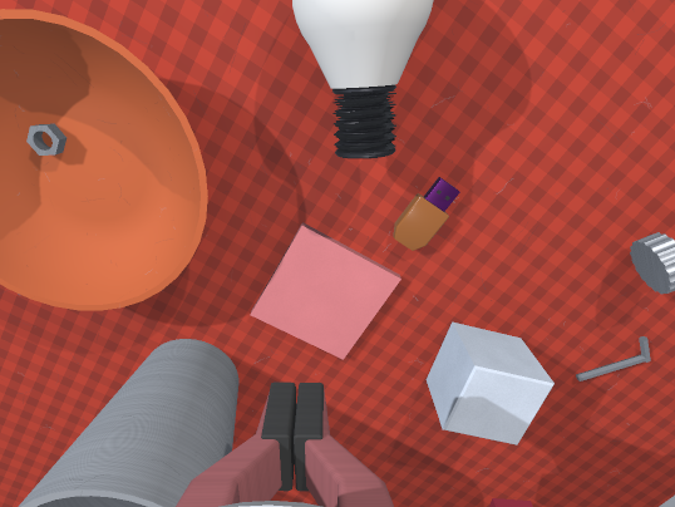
From the viewpoint of this photo, the cup at (x=137, y=451) is 15.9 centimetres away.
Relative to the camera, the bulb at (x=363, y=43) sits at a depth of 15.0 centimetres.
In camera coordinates, the tile at (x=324, y=291) has a depth of 23.0 centimetres.
Relative to the camera, the nut at (x=39, y=142) sits at a depth of 19.5 centimetres.
distance from the tile at (x=324, y=291) to the plug at (x=424, y=215) is roughly 6.5 centimetres
Seen from the camera, the plug at (x=424, y=215) lies at a depth of 21.3 centimetres.
